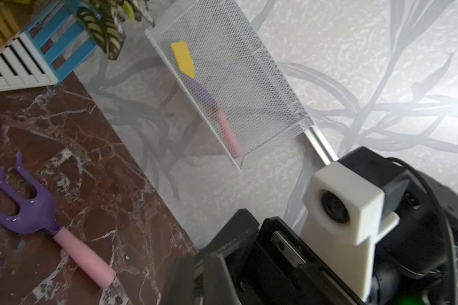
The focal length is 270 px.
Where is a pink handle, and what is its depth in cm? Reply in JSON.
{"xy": [82, 254], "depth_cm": 36.4}
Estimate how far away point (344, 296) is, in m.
0.159
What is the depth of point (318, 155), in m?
0.614
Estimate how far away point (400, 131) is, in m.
0.590
